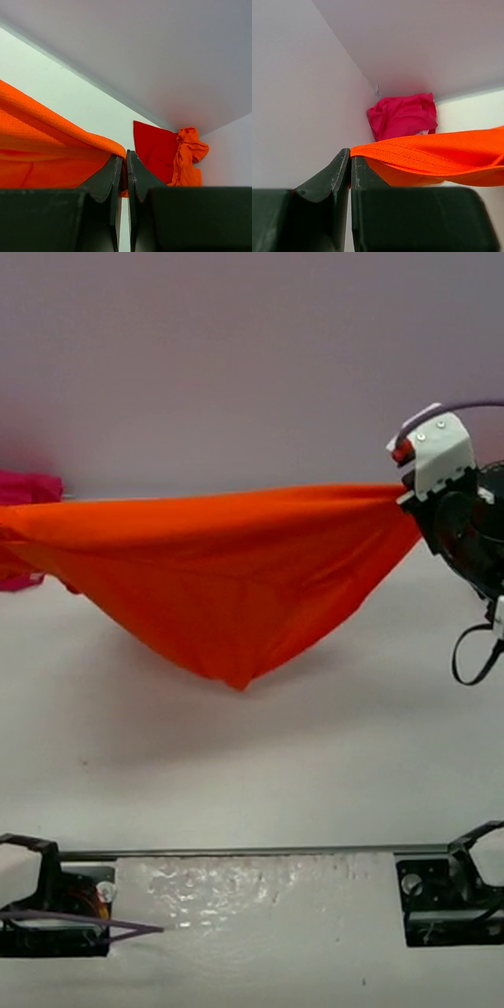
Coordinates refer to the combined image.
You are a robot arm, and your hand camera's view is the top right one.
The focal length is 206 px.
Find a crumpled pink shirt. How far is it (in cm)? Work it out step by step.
Pixel: (401, 116)
Edge pixels: (368, 120), (436, 111)
Span in the image = √((436 - 368)² + (120 - 111)²) = 69 px
Physical span ≈ 25.4 cm
Distance = focal length × physical span / span in the image = 206 × 25.4 / 69 = 75.8 cm
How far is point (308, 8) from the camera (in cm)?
54.6
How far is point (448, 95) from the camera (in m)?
0.803
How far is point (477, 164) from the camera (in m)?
0.152
